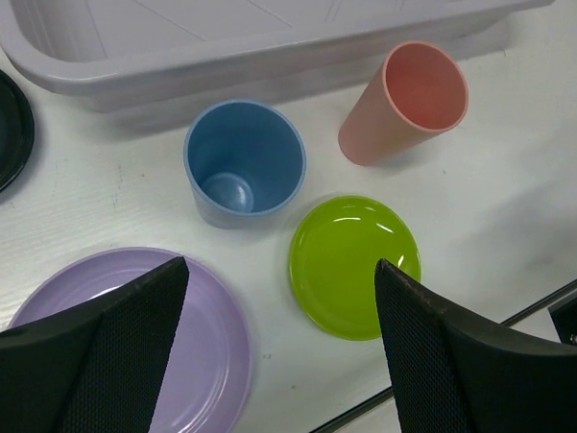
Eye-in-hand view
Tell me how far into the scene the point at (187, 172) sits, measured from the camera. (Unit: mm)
Approx. 252 mm.
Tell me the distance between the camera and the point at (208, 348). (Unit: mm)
Approx. 348 mm.
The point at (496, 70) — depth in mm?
Approx. 533 mm.
